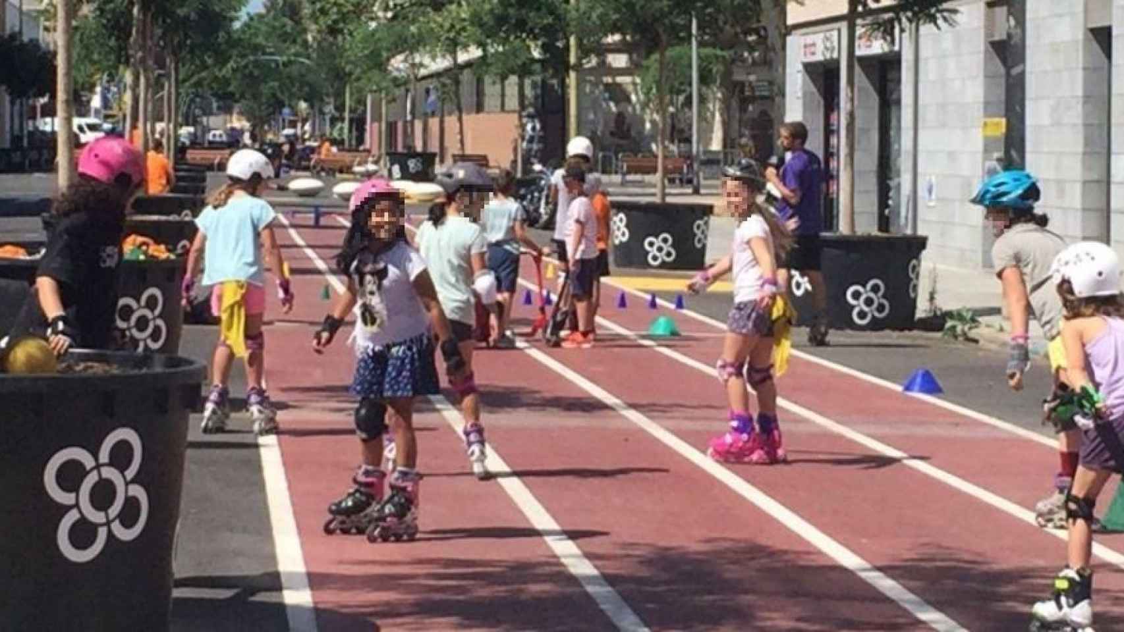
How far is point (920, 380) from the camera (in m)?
17.531
